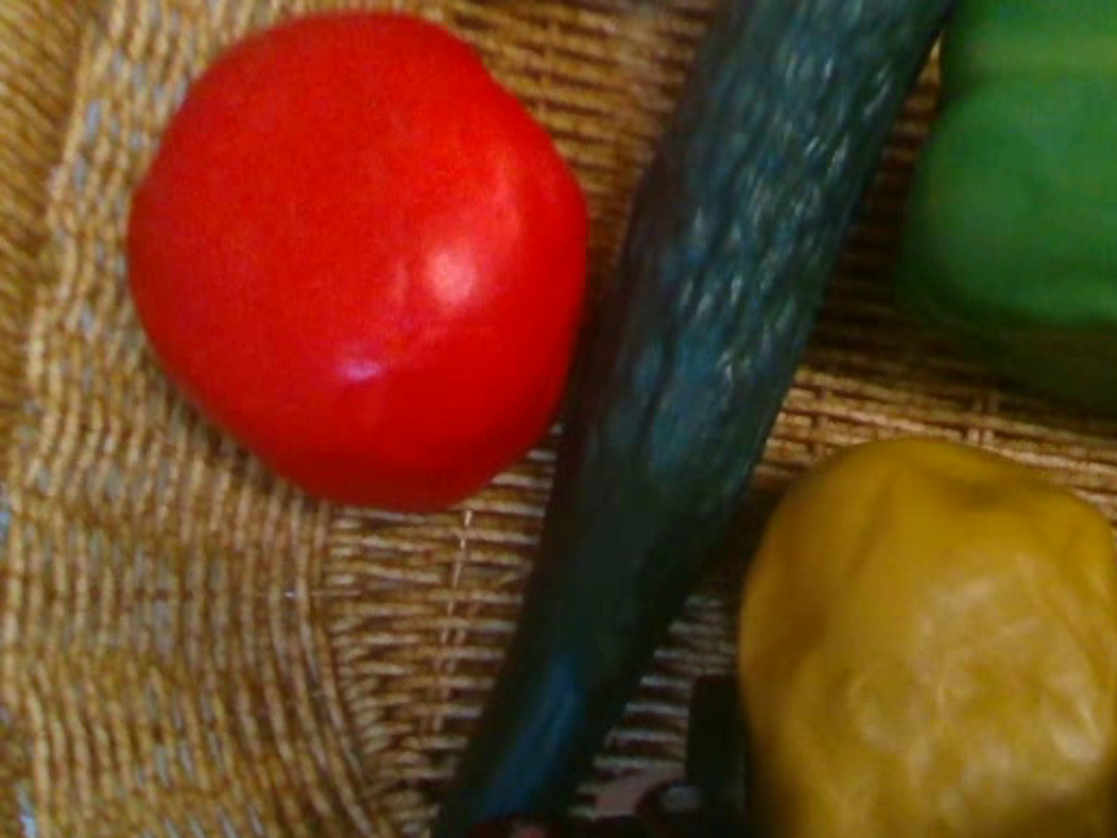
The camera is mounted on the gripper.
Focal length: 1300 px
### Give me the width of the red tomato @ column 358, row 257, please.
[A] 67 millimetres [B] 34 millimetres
[A]

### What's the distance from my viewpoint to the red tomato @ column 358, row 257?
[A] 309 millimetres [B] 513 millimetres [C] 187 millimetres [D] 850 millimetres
[C]

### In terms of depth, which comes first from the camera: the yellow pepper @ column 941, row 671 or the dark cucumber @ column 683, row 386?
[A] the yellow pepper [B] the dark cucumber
[A]

